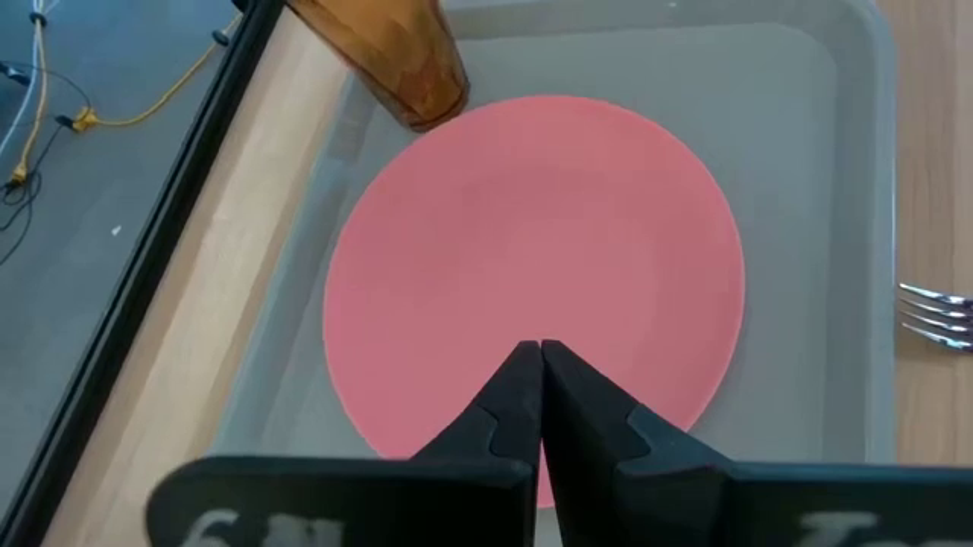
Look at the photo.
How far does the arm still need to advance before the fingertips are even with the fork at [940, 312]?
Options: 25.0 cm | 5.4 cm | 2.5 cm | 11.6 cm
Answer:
11.6 cm
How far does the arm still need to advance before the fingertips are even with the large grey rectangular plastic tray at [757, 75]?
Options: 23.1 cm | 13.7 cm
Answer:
23.1 cm
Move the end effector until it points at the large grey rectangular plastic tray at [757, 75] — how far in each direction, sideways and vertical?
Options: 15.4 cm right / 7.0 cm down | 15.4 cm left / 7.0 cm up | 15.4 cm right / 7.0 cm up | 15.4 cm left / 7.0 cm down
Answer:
15.4 cm right / 7.0 cm up
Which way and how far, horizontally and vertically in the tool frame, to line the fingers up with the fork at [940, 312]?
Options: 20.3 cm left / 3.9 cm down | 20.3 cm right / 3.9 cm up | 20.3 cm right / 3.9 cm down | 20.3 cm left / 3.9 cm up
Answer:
20.3 cm right / 3.9 cm down
